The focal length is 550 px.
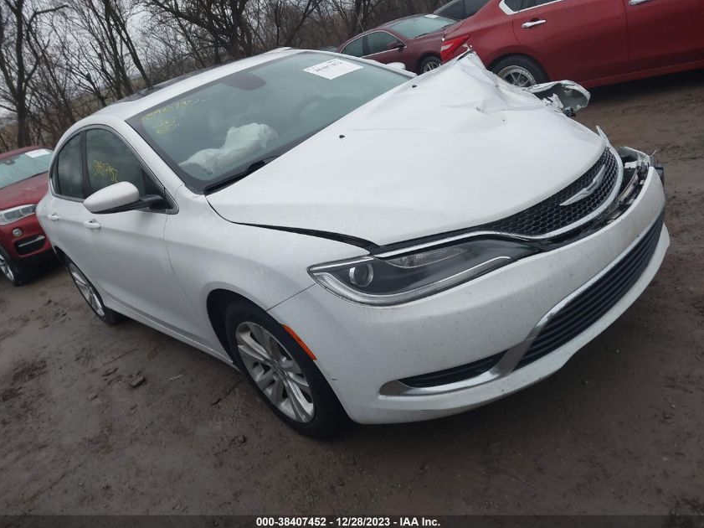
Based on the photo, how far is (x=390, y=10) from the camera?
1946 centimetres

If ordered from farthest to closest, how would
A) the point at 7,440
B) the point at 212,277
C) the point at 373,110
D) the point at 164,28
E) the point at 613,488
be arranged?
the point at 164,28 > the point at 7,440 > the point at 373,110 > the point at 212,277 > the point at 613,488

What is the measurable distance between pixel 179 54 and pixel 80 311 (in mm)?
18837

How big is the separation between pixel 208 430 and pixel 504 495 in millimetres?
1535

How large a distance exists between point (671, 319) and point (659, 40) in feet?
12.8

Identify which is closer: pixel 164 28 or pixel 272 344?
pixel 272 344

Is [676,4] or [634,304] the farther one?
[676,4]

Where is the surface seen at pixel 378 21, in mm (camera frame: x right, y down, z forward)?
(958, -8666, 19507)

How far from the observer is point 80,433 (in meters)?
3.12

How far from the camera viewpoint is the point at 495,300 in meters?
1.78

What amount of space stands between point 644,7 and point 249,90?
14.1 feet

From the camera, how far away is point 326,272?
191 cm

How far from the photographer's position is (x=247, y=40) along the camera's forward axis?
1857cm

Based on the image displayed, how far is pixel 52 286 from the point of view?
6144mm

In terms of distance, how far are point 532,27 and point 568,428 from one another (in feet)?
17.0

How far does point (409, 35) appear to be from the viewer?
9839 millimetres

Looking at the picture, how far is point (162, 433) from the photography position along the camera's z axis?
2892mm

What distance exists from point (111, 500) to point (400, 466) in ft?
4.48

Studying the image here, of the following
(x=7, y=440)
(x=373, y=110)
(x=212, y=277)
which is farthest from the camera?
(x=7, y=440)

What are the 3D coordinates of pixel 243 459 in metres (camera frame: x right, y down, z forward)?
(-0.51, 0.91, 2.53)

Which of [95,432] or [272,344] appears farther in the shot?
[95,432]

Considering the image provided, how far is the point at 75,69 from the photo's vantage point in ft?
69.2

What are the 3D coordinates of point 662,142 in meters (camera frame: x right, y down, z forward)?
(2.63, -1.02, 4.62)
